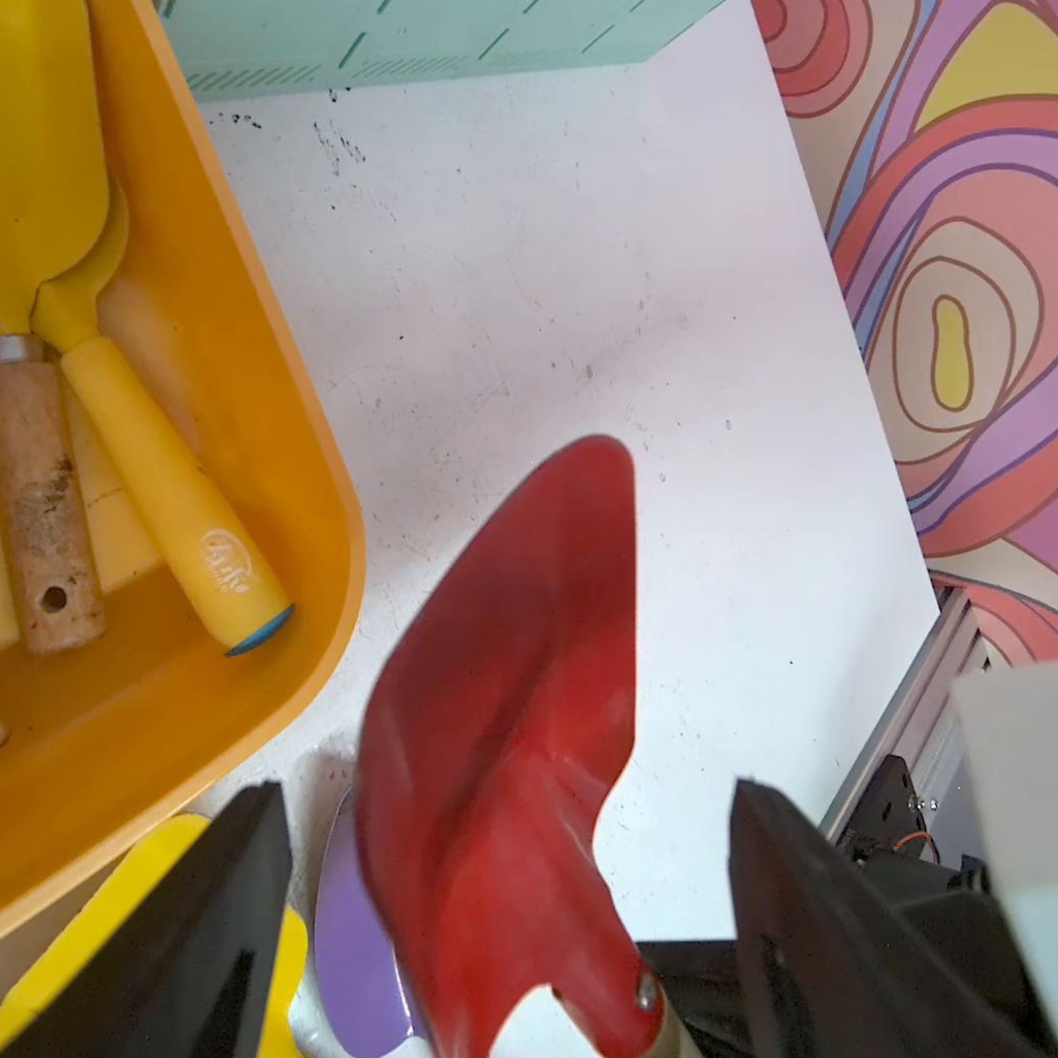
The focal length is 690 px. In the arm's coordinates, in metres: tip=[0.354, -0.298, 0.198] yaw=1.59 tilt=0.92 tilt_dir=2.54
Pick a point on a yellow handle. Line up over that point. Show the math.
Yellow handle: pixel (155, 468)
Where the gripper would land: (219, 715)
Gap right in the picture ≈ -0.021 m
Gap up in the picture ≈ 0.066 m
Picture right, in the arm's axes = (cos(yaw), sin(yaw)) = (cos(1.59), sin(1.59)) = (-0.019, 1.000)
Picture up, in the arm's axes = (-sin(yaw), cos(yaw)) = (-1.000, -0.019)
Move = gap right · picture right + gap up · picture up = -0.021 · (-0.019, 1.000) + 0.066 · (-1.000, -0.019) = (-0.066, -0.022) m
Target = tip + move = (0.354, -0.298) + (-0.066, -0.022) = (0.288, -0.320) m
Distance to move = √((-0.066)² + (-0.022)²) = 0.070 m
Lined up before moving (within 0.02 m)? 0.070 ≥ 0.02, so no
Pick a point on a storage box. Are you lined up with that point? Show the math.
Storage box: pixel (261, 715)
Where the gripper would land: (219, 715)
Gap right in the picture ≈ 0.009 m
Gap up in the picture ≈ 0.001 m
Picture right, in the arm's axes = (cos(yaw), sin(yaw)) = (cos(1.59), sin(1.59)) = (-0.019, 1.000)
Picture up, in the arm's axes = (-sin(yaw), cos(yaw)) = (-1.000, -0.019)
Move = gap right · picture right + gap up · picture up = 0.009 · (-0.019, 1.000) + 0.001 · (-1.000, -0.019) = (-0.001, 0.009) m
Target = tip + move = (0.354, -0.298) + (-0.001, 0.009) = (0.353, -0.289) m
Distance to move = √((-0.001)² + 0.009²) = 0.009 m
Lined up (within 0.02 m)? 0.009 < 0.02, so yes
